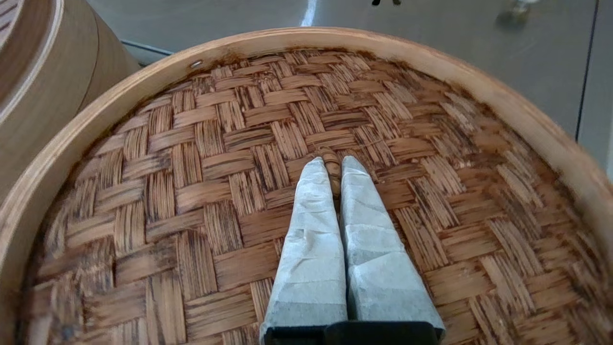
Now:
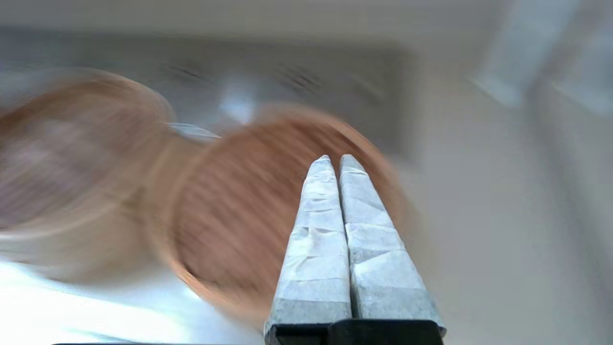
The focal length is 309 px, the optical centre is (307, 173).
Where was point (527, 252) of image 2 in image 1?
out of view
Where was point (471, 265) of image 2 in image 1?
out of view
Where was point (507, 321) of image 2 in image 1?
out of view
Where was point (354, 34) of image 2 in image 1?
out of view
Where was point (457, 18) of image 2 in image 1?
out of view
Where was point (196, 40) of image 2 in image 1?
out of view
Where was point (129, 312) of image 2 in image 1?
out of view
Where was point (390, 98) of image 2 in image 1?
[592, 70]
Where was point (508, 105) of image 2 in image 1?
out of view
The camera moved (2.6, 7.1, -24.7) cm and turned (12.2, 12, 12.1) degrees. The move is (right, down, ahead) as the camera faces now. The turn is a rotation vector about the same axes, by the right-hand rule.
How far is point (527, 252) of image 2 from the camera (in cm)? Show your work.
Same point in image 1: out of view, so can't triangulate
Depth ~ 39.9 cm
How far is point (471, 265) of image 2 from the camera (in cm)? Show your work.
Same point in image 1: out of view, so can't triangulate
Depth ~ 39.5 cm
